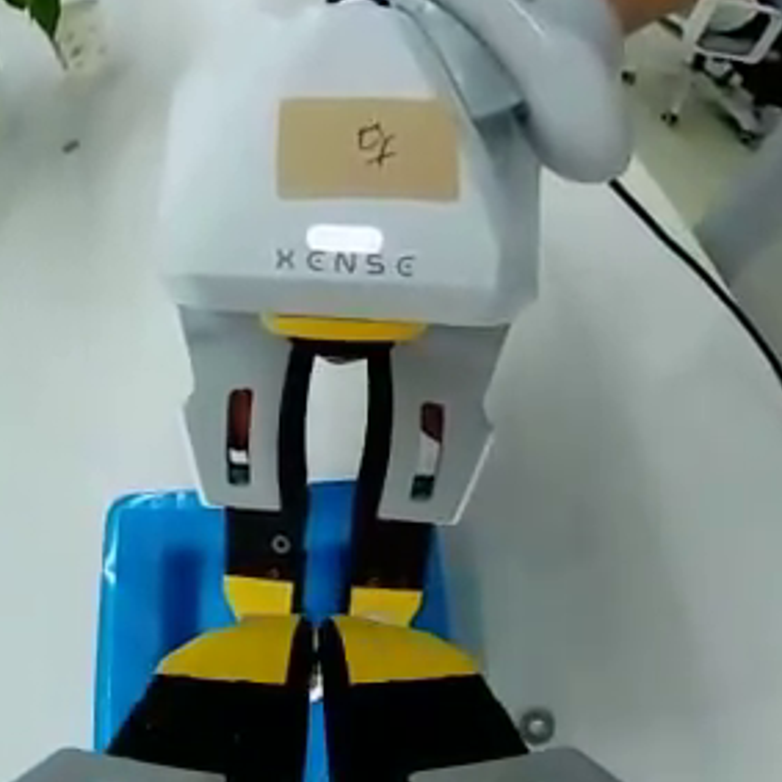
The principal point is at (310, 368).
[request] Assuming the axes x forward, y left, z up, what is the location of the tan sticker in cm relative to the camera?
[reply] [8.5, -0.4, 3.2]
